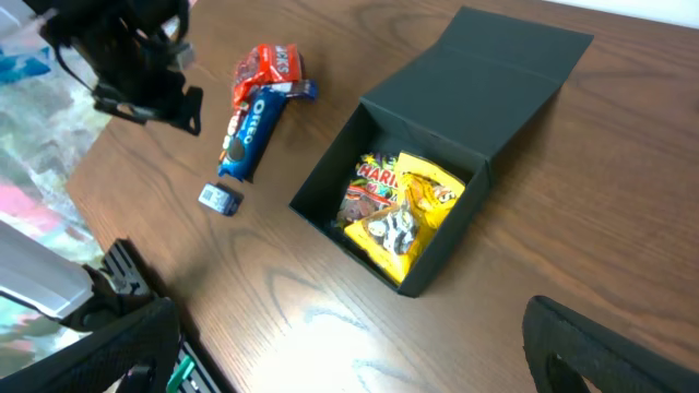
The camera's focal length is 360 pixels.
camera to pixel (x=326, y=64) distance pls
Roughly is fine. -> 66 cm
Estimate the distance that separates pixel (x=149, y=57) and pixel (x=57, y=75). Roughly is fine. -> 89 cm
How far back from the lens is pixel (x=252, y=225)? Roughly is fine. -> 61 cm
Report the depth value at pixel (x=57, y=75). Roughly is fine. -> 103 cm
